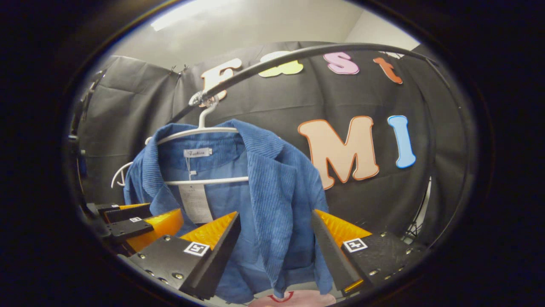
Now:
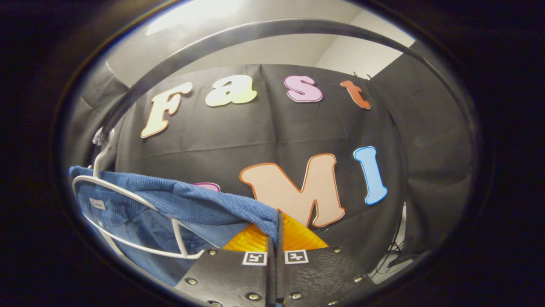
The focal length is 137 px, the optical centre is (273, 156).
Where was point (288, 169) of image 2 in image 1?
[335, 126]
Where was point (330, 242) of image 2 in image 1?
[365, 196]
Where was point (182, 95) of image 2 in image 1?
[233, 69]
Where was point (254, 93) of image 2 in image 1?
[301, 65]
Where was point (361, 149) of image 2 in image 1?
[394, 117]
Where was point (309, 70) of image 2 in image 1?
[344, 48]
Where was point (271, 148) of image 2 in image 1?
[321, 109]
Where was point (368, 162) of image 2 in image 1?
[400, 129]
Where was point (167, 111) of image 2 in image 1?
[222, 82]
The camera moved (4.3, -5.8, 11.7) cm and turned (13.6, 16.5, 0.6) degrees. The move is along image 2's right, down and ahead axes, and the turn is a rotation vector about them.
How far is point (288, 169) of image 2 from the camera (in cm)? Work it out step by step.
Same point in image 1: (335, 126)
Lens distortion: too large to triangulate
Depth by eye ~ 44.6 cm
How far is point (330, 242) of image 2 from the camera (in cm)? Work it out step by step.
Same point in image 1: (365, 196)
Lens distortion: too large to triangulate
Depth by eye ~ 37.6 cm
